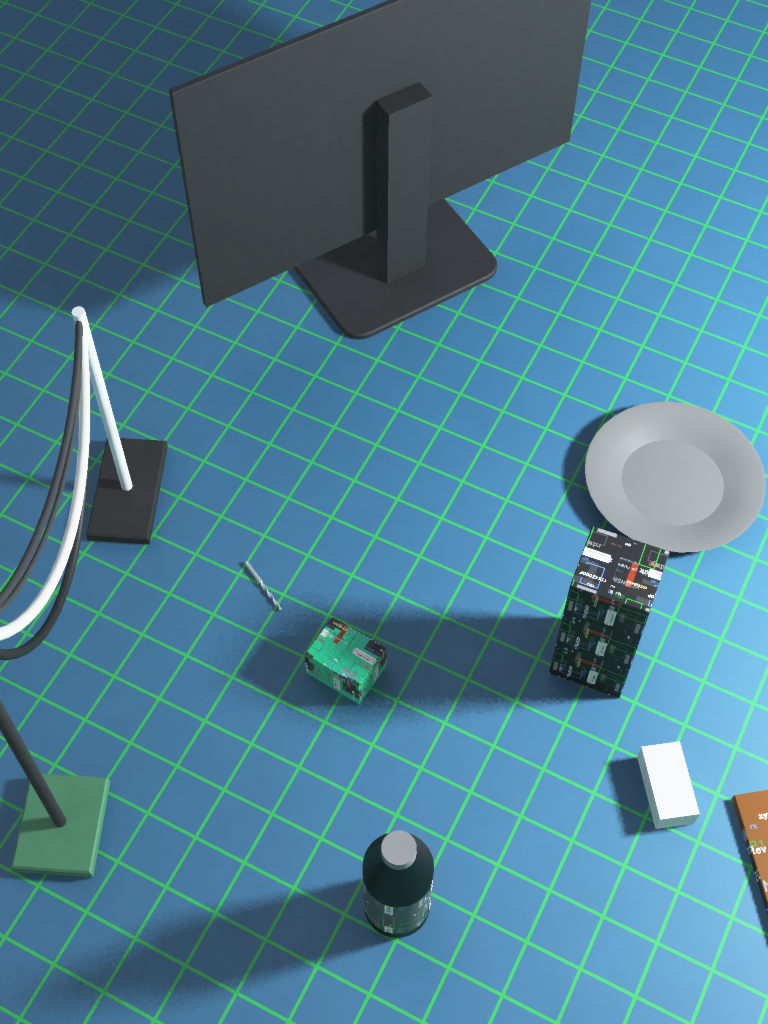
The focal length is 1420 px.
(1) From the camera, how far is the box at pixel (607, 610)? Give it in m. Roughly is fine.
Solution: 1.3
(2) Which one's further back, the bottle at pixel (397, 884) or pixel (407, 205)?
Solution: pixel (407, 205)
(3) How distant is the block at pixel (668, 785) from the box at pixel (607, 610)? Give it in m. Roughly is fine.
Solution: 0.2
(4) Find the distance between pixel (492, 994) and the camera. Give it in m. Roughly is fine.
Solution: 1.3
(5) Distance from camera to the block at pixel (668, 785): does it exceed 0.7 m? Write 1 for yes and 0 for no.
Solution: 1
